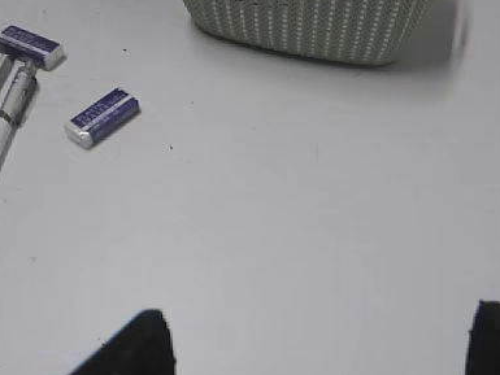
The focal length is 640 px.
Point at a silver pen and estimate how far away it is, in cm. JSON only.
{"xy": [9, 117], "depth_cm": 42.3}
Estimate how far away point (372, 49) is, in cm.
48.0
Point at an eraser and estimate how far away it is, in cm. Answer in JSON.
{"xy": [116, 107], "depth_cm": 43.4}
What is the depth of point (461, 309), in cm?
38.5
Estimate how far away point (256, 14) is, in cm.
46.3
